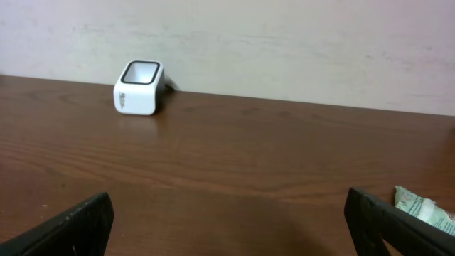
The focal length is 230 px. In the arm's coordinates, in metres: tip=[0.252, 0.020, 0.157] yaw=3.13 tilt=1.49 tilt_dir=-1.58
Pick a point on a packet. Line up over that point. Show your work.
Packet: pixel (425, 208)
Going straight down, the gripper lands: below the image
Gap right in the image ≈ 0.265 m
Gap up in the image ≈ 0.146 m
Image right, in the arm's axes = (cos(yaw), sin(yaw)) = (cos(3.13), sin(3.13)) = (-1.000, 0.012)
Image up, in the arm's axes = (-sin(yaw), cos(yaw)) = (-0.012, -1.000)
Move = gap right · image right + gap up · image up = 0.265 · (-1.000, 0.012) + 0.146 · (-0.012, -1.000) = (-0.267, -0.143) m
Goal = tip + move = (0.252, 0.020) + (-0.267, -0.143) = (-0.015, -0.123) m
Distance to move = √((-0.267)² + (-0.143)²) = 0.303 m
Lined up before the move (within 0.02 m)? 0.303 ≥ 0.02, so no
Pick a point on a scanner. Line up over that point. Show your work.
Scanner: pixel (139, 87)
Going straight down, the gripper lands: below the image
Gap right in the image ≈ -0.176 m
Gap up in the image ≈ 0.385 m
Image right, in the arm's axes = (cos(yaw), sin(yaw)) = (cos(3.13), sin(3.13)) = (-1.000, 0.012)
Image up, in the arm's axes = (-sin(yaw), cos(yaw)) = (-0.012, -1.000)
Move = gap right · image right + gap up · image up = -0.176 · (-1.000, 0.012) + 0.385 · (-0.012, -1.000) = (0.171, -0.387) m
Goal = tip + move = (0.252, 0.020) + (0.171, -0.387) = (0.423, -0.367) m
Distance to move = √(0.171² + (-0.387)²) = 0.423 m
Lined up before the move (within 0.02 m)? 0.423 ≥ 0.02, so no
